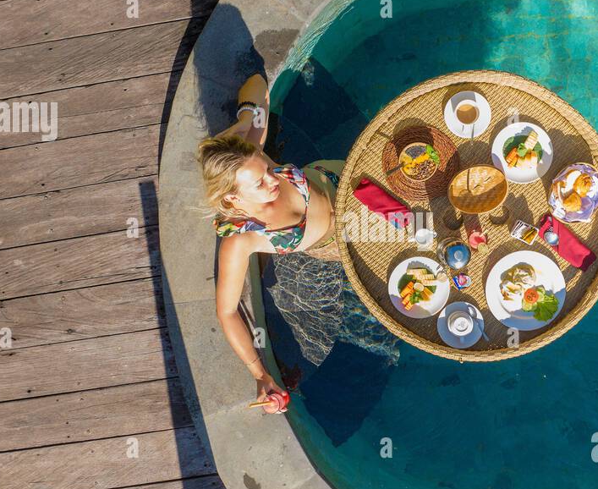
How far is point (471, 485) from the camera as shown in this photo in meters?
4.99

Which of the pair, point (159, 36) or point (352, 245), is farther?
point (159, 36)

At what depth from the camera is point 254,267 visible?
495 cm

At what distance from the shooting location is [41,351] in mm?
5422

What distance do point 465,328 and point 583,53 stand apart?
8.32ft

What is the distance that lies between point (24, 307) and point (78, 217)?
2.69ft

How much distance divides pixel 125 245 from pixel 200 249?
714 mm

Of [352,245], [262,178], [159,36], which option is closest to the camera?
[262,178]

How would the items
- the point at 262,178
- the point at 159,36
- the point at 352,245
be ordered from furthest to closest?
the point at 159,36 > the point at 352,245 > the point at 262,178

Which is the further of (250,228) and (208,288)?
(208,288)

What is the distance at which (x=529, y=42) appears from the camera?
509 cm

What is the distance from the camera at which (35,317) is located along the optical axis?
542cm

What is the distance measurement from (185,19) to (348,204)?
2062 millimetres

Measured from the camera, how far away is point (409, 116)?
4.45 m

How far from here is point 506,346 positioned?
164 inches

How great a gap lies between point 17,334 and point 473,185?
3.72m

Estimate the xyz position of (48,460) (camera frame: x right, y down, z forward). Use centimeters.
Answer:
(-195, 171, 542)

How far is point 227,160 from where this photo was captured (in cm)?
358

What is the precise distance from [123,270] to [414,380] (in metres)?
2.45

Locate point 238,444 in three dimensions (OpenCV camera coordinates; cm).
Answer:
(-43, 149, 492)

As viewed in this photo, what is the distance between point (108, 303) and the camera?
5.34m

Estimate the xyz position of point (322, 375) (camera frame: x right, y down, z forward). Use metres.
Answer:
(0.20, 1.04, 5.17)

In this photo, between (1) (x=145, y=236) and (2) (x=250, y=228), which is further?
(1) (x=145, y=236)
